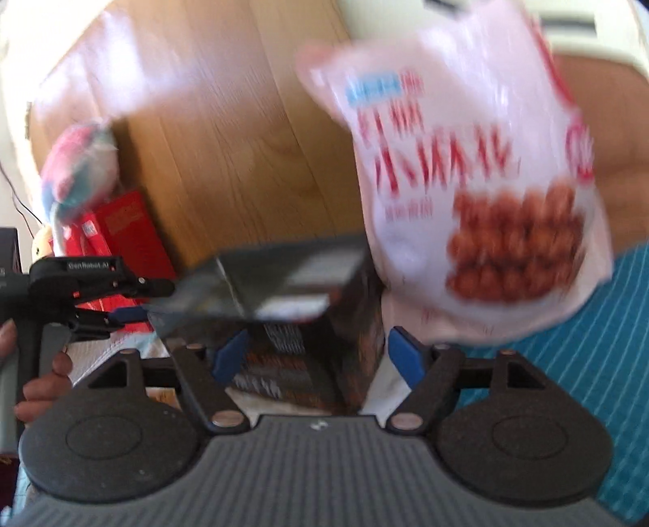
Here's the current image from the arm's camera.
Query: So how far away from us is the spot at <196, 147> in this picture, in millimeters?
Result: 301 mm
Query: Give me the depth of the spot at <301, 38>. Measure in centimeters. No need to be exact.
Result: 23 cm
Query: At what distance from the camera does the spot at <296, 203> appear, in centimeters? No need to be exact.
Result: 30 cm
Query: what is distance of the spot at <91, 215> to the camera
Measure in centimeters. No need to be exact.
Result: 36 cm
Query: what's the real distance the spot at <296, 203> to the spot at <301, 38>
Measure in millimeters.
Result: 169 mm
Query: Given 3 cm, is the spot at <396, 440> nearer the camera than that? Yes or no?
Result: No
